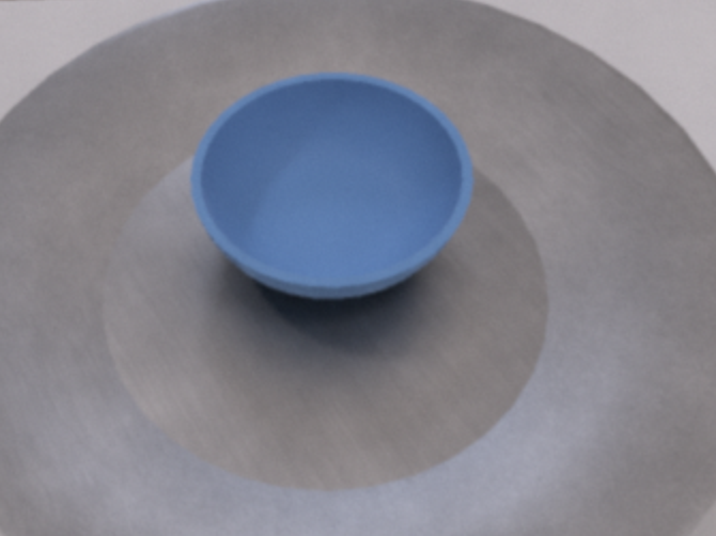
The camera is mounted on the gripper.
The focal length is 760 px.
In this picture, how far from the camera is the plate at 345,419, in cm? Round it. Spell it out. twenty-one centimetres
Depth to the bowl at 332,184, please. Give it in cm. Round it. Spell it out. twenty-five centimetres
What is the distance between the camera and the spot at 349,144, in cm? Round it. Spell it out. twenty-six centimetres
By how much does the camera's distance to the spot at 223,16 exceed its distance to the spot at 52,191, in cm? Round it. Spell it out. four centimetres
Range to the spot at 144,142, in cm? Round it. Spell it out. twenty-six centimetres
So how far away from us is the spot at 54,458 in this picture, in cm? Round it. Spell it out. nineteen centimetres
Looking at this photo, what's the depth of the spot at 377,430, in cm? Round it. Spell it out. twenty-one centimetres
